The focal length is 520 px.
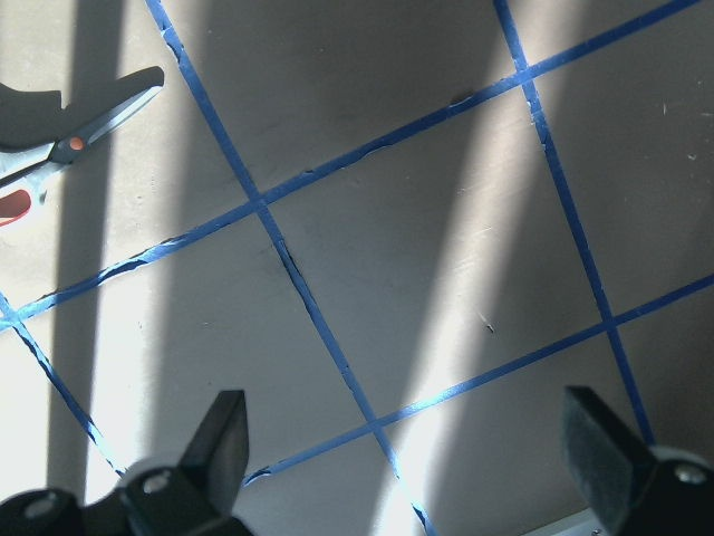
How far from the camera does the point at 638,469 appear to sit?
0.106 m

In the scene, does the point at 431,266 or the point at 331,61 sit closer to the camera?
the point at 331,61

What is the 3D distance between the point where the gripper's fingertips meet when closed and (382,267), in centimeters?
29.6

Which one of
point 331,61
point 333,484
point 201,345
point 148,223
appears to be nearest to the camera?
point 331,61

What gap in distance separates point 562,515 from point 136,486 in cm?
54.8

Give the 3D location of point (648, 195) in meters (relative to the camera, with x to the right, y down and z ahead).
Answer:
(0.242, -0.060, 0.447)

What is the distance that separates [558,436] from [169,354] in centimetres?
37.7

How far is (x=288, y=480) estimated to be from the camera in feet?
1.670

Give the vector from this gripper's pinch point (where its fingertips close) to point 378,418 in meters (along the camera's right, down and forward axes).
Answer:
(0.000, 0.105, 0.336)

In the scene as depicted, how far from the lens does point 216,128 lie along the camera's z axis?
41.4 centimetres

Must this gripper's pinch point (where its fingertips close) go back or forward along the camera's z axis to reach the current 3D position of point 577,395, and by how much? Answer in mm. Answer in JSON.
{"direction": "back", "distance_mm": 27}

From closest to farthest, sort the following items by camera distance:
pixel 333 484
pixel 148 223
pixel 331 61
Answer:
pixel 331 61 → pixel 148 223 → pixel 333 484

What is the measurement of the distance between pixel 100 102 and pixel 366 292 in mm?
261

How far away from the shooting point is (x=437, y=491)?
521mm

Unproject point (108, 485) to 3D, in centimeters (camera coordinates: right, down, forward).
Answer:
(-24.8, 21.0, 50.0)

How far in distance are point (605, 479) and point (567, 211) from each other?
0.365m

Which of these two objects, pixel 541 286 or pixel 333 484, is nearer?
pixel 541 286

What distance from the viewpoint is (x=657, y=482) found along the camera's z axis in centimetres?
9.5

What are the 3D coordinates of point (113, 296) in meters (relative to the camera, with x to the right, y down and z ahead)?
(-0.217, 0.026, 0.447)

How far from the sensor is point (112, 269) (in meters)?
0.441

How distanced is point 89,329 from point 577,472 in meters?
0.438

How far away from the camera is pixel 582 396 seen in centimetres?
13.1

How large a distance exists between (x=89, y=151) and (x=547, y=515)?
0.548 m

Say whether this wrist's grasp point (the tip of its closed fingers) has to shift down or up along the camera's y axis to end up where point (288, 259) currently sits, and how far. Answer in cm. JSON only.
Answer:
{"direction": "up", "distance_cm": 4.4}

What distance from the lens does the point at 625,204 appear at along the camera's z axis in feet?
1.471

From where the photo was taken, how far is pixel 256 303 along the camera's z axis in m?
0.456
